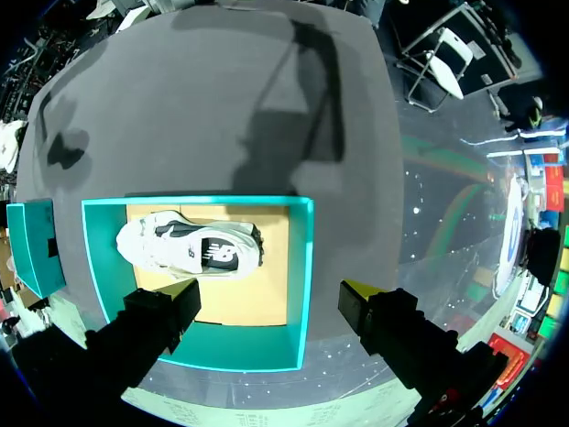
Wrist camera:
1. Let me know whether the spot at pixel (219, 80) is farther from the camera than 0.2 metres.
Yes.
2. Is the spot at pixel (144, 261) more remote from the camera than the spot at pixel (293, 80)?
No.
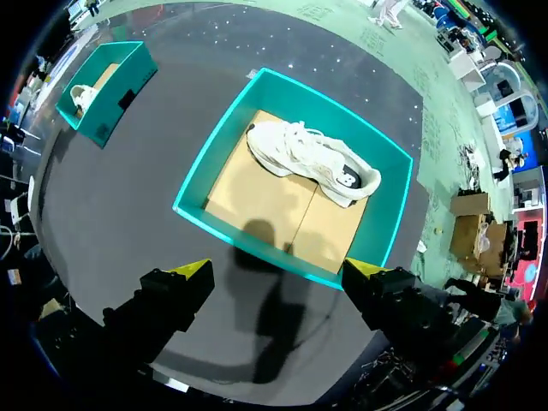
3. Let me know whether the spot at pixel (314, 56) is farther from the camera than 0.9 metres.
Yes.
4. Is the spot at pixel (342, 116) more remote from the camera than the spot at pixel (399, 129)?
No.
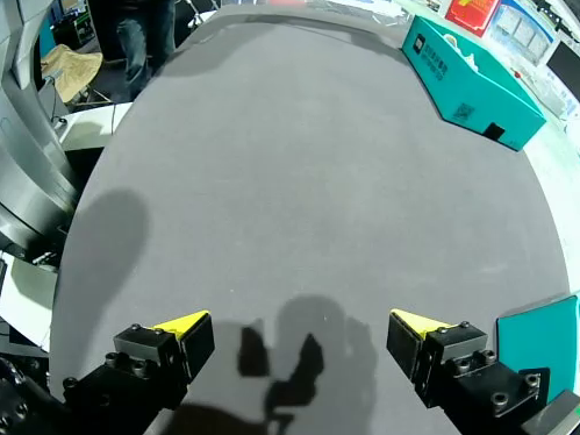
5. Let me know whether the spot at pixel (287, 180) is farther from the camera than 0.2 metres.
Yes.
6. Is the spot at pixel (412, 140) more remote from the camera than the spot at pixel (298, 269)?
Yes.
